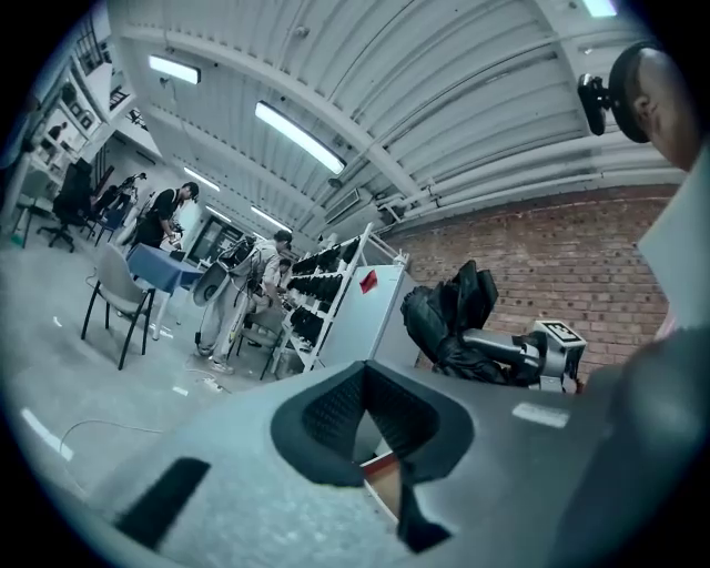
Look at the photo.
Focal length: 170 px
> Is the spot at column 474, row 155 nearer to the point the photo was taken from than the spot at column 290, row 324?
Yes
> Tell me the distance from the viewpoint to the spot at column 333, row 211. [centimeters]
284
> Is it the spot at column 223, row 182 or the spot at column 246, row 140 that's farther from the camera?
spot at column 223, row 182
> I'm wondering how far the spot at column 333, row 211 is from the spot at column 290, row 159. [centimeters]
116
